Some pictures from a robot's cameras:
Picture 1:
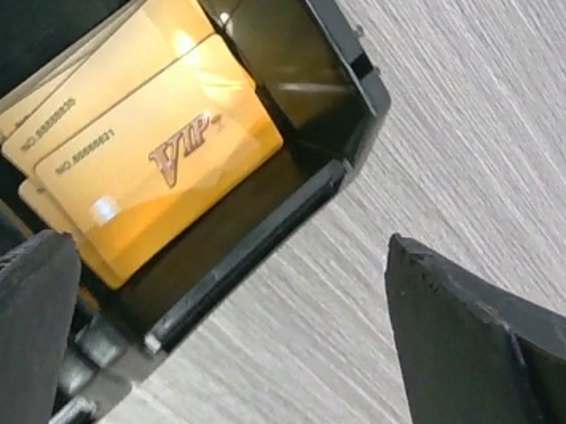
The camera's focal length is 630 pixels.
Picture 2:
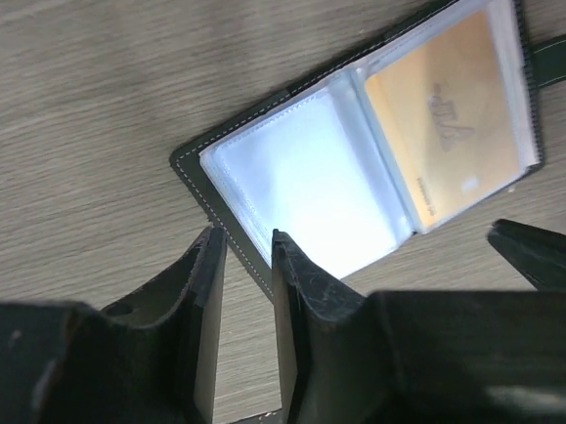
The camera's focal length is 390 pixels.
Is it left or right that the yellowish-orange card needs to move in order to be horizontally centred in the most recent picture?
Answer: Left
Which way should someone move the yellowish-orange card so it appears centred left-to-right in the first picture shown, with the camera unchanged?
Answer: Right
